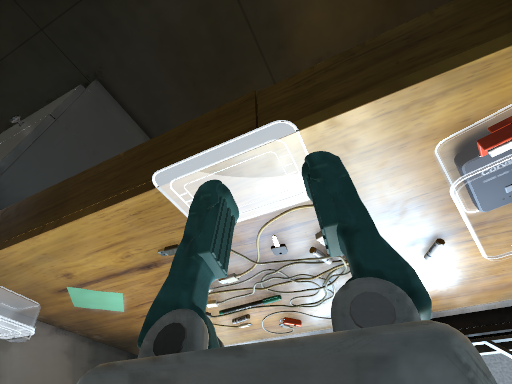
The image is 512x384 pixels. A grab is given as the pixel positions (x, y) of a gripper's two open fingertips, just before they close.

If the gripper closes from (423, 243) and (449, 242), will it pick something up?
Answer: Yes

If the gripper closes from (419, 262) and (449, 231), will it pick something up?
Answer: Yes

